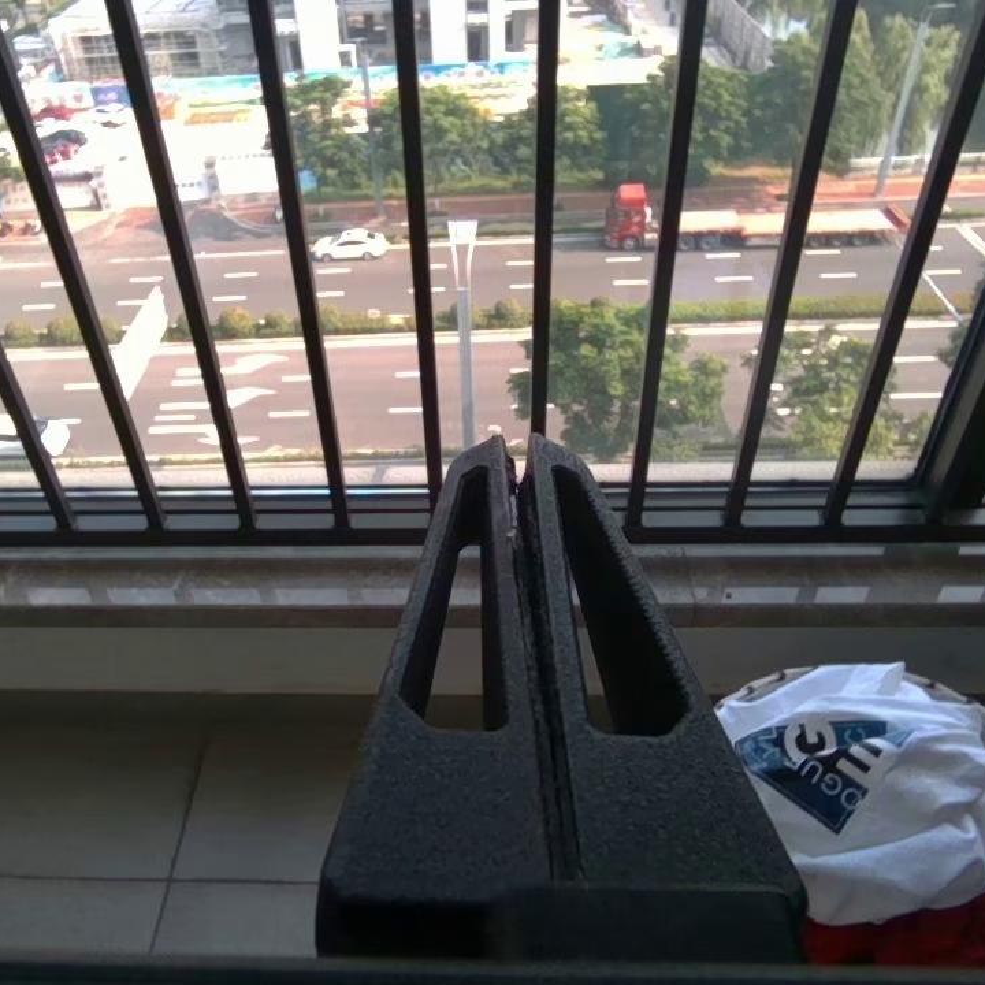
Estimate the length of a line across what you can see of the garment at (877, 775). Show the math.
Real size ≈ 23.8 cm
Opposite edges: (828, 667), (937, 907)
Size in the image = √((937 − 828)² + (907 − 667)²) = 264 px
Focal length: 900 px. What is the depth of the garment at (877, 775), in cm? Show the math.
Depth = focal length × real size ÷ size in the image = 900 × 23.8 ÷ 264 = 81.1 cm
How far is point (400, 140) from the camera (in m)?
0.857
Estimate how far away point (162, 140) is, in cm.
86.7
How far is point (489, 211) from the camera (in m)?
0.914
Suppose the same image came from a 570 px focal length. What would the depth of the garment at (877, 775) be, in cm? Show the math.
Depth = focal length × real size ÷ size in the image = 570 × 23.8 ÷ 264 = 51.4 cm
